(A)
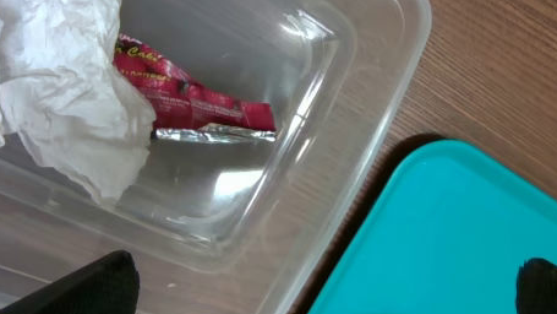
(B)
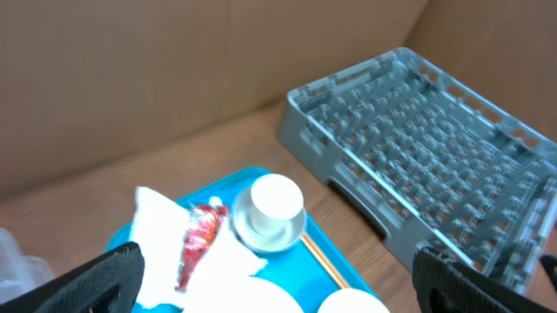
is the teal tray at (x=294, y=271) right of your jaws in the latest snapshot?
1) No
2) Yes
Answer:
2
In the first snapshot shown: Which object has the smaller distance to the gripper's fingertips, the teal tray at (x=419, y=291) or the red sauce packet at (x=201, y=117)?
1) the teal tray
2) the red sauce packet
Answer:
2
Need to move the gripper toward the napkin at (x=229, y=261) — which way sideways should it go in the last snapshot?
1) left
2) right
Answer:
1
